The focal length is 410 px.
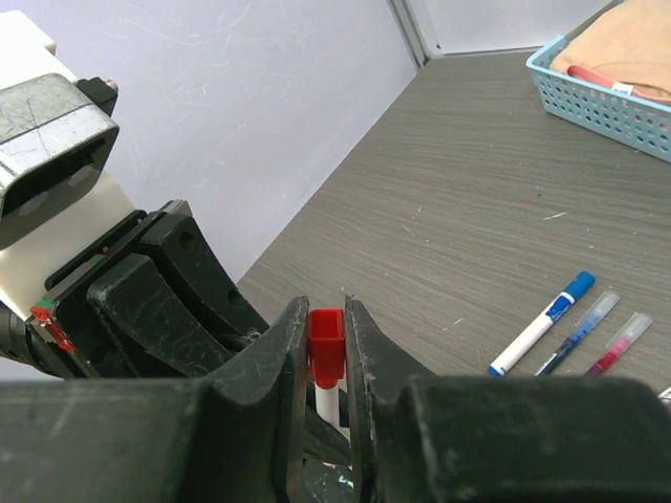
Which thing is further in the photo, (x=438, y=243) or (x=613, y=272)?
(x=438, y=243)

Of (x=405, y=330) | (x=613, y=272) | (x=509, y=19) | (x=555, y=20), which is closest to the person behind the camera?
(x=613, y=272)

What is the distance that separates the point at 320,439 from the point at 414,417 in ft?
0.46

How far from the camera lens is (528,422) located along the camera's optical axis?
0.03 m

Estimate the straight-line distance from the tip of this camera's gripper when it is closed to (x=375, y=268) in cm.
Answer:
42.3

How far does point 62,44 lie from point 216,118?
0.752 ft

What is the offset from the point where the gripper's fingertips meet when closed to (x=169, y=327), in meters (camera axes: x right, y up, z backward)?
(-0.055, -0.007, 0.004)

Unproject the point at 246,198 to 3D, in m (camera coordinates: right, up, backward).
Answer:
(-0.155, 0.108, -0.770)

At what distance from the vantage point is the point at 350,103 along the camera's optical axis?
854mm

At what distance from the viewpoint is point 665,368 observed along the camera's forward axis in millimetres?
338

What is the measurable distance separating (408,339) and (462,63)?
559mm

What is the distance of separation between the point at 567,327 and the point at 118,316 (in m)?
0.40

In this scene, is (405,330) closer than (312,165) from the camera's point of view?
Yes

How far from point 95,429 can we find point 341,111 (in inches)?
34.37

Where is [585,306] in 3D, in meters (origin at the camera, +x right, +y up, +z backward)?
(0.250, -0.049, -0.399)

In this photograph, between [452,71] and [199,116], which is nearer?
[199,116]

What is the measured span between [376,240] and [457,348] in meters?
0.21

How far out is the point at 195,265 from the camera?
0.16 metres

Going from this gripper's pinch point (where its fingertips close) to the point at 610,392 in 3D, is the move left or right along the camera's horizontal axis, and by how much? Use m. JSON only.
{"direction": "right", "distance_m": 0.025}

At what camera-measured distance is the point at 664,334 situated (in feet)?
1.16

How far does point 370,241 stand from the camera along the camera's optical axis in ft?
1.99

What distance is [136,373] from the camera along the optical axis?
14.4 centimetres

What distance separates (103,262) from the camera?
13.7 centimetres

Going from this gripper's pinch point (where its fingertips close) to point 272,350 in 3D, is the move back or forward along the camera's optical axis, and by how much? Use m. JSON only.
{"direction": "back", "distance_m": 0.055}

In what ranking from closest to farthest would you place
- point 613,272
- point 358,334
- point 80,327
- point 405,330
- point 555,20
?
point 358,334, point 80,327, point 613,272, point 405,330, point 555,20

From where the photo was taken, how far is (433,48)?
878 mm

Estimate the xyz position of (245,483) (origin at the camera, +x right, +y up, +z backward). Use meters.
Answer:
(-0.012, -0.032, -0.057)
